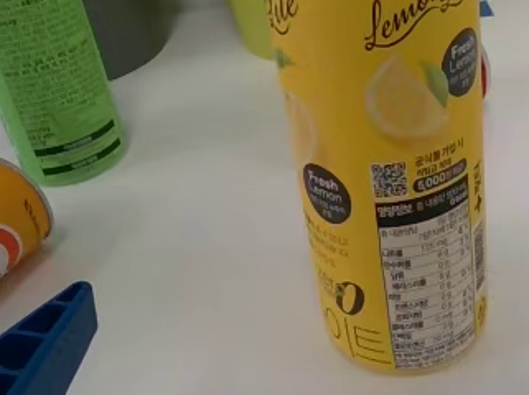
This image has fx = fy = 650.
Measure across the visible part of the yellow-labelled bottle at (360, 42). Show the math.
Actual span ~ 5.9 cm
Edge pixels: (274, 47), (478, 36)
Span in pixels = sqrt((478 - 274)**2 + (47 - 36)**2) = 204 px
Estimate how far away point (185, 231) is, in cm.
33.0
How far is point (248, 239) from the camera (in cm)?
31.8
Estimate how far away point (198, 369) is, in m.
0.251
